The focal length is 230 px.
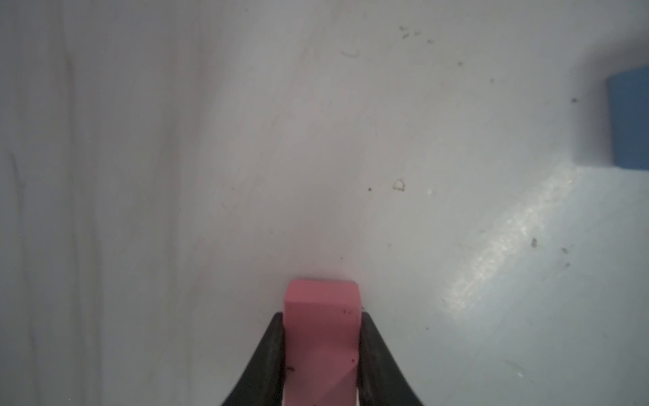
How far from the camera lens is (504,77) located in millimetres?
75

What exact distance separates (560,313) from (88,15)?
0.214 meters

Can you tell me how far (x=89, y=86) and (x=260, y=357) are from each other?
123 millimetres

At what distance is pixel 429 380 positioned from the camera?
0.097 m

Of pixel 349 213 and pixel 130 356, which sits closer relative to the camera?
pixel 349 213

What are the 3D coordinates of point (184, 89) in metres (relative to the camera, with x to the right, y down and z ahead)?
(-0.055, -0.041, 0.091)

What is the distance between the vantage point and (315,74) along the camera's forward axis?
8.3 centimetres

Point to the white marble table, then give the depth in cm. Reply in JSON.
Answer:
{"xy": [175, 175], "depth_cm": 9.8}

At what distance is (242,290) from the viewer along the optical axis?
102 millimetres

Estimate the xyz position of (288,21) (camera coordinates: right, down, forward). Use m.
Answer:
(-0.012, -0.059, 0.081)

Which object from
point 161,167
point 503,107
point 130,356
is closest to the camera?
point 503,107

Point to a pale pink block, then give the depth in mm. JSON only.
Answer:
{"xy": [321, 347], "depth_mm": 83}

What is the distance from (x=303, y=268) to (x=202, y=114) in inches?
2.82

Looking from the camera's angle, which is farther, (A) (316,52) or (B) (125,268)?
(B) (125,268)

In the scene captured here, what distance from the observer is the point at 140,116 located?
0.313 feet

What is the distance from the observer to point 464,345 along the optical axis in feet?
0.303

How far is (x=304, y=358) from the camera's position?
0.084 metres

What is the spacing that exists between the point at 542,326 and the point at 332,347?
81 millimetres

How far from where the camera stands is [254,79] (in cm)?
8.6
